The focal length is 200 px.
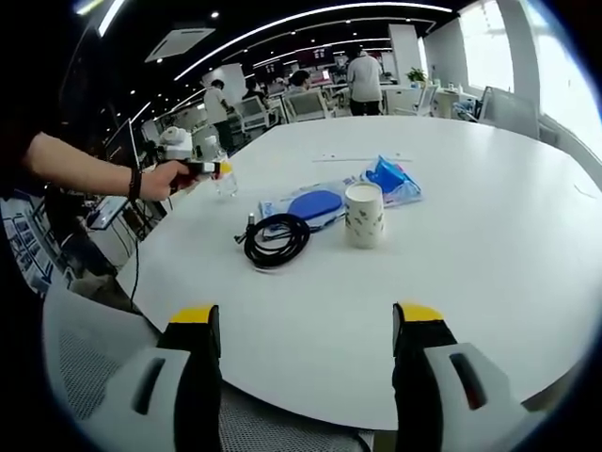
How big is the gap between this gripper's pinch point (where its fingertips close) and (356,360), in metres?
0.111

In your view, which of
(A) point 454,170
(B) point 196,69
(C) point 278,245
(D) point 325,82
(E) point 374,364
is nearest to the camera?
(E) point 374,364

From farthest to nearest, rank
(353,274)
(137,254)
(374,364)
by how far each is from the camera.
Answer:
(137,254)
(353,274)
(374,364)

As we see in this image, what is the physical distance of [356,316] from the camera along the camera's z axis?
0.692 ft

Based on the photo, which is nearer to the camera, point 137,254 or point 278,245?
point 278,245

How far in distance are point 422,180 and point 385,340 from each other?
0.354 metres

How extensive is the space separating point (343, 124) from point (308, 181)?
551 millimetres

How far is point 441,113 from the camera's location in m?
2.136

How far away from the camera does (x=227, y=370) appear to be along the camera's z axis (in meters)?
0.182

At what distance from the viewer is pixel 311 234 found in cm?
33.8

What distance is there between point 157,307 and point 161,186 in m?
0.234

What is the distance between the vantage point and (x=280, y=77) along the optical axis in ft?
9.307

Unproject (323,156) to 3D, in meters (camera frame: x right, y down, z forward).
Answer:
(0.057, -0.202, 0.585)

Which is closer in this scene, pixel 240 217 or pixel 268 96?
pixel 240 217

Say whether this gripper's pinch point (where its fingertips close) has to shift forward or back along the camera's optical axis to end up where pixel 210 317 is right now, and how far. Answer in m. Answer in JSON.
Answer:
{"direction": "back", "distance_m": 0.041}

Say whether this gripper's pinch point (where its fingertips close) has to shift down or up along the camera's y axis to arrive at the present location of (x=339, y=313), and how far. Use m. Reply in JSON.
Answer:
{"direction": "down", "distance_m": 0.054}

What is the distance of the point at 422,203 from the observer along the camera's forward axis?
329 millimetres

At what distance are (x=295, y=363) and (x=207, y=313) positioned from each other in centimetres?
14.8

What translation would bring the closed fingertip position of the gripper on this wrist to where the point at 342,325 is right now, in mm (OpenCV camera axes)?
(34, 65, 80)

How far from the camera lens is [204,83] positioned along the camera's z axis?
4.053 m

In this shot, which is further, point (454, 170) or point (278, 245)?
point (454, 170)

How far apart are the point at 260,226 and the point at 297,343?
0.210 meters

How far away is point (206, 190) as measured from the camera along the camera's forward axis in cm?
61.5

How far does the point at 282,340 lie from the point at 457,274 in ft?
0.808

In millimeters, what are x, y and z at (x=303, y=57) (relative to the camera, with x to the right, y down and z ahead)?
(-18, -2567, 2315)

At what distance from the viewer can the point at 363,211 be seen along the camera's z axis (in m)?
0.260

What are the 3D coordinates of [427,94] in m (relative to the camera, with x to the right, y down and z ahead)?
(1.307, -1.361, 1.484)
